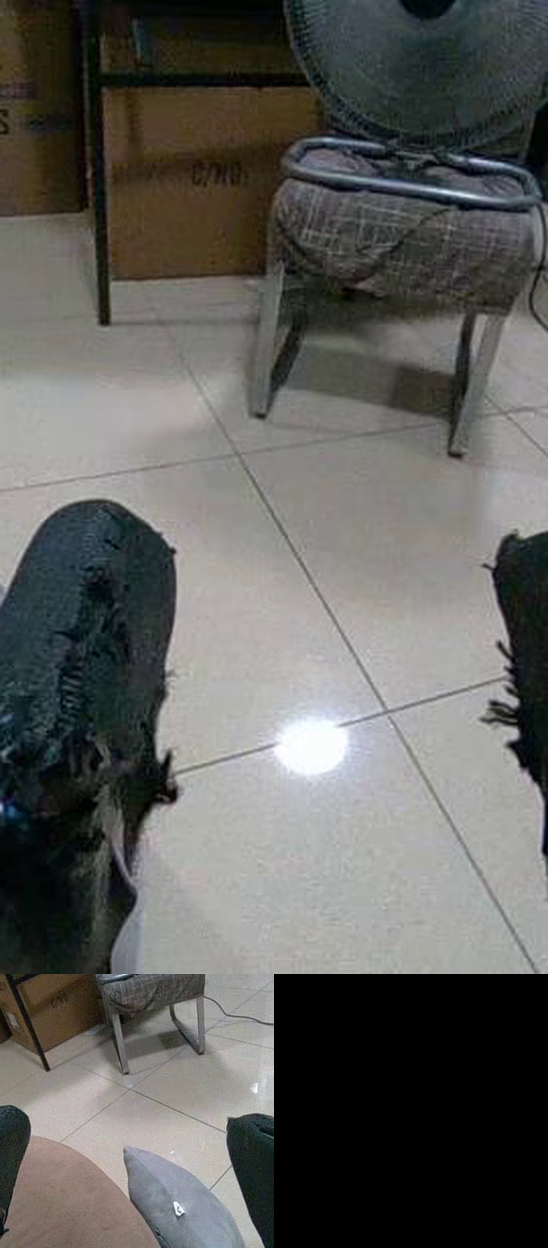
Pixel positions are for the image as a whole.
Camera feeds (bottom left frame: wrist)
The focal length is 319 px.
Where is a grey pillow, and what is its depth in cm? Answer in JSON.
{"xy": [193, 1228], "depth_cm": 46.8}
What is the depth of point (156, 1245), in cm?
48.5
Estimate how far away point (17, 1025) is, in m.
1.782
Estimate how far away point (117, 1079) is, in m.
1.437
